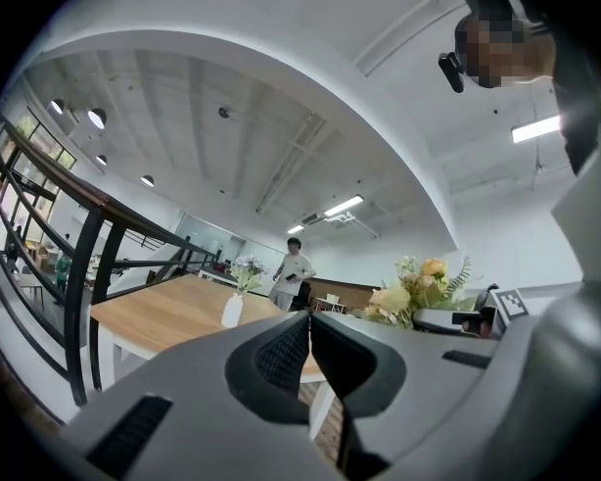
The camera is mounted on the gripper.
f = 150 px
How far from pixel <341, 234> is the vase at pixel <232, 311>?
a: 16.4 ft
b: 8.8 ft
c: 4.8 ft
a

How far from pixel <214, 124> is pixel <246, 199>?
a: 10.7 ft
b: 17.3 ft
c: 45.4 ft
d: 28.1 ft
a

How far from pixel <295, 168> is pixel <293, 217>?
a: 9.4 ft
b: 19.3 ft
c: 4.6 ft
d: 39.5 ft
a

How far from pixel <306, 205> is pixel <232, 126>?
a: 16.6 ft
b: 10.0 ft
b

